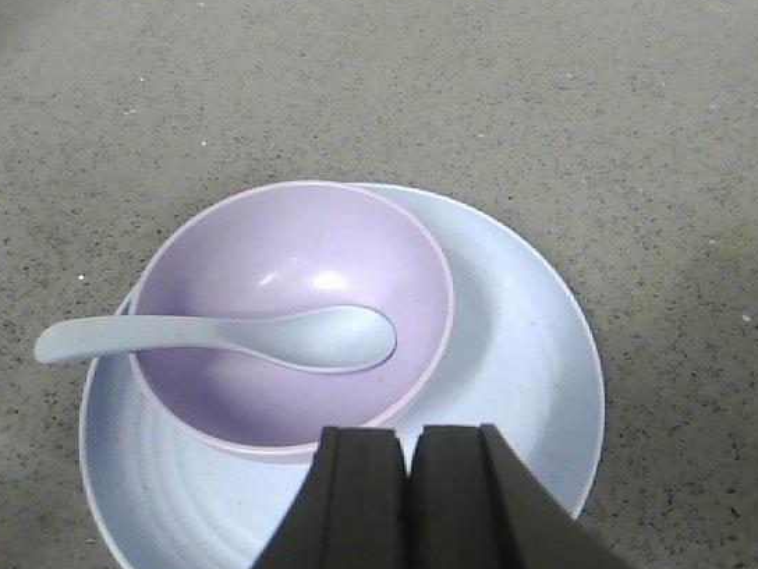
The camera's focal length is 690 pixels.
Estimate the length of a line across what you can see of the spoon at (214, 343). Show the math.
Real size ≈ 15.1 cm
Edges: (35, 352), (394, 336)
Size in the image = √((394 − 35)² + (352 − 336)²) = 359 px
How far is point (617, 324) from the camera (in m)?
0.347
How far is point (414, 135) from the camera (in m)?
0.428
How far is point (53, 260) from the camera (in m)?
0.377
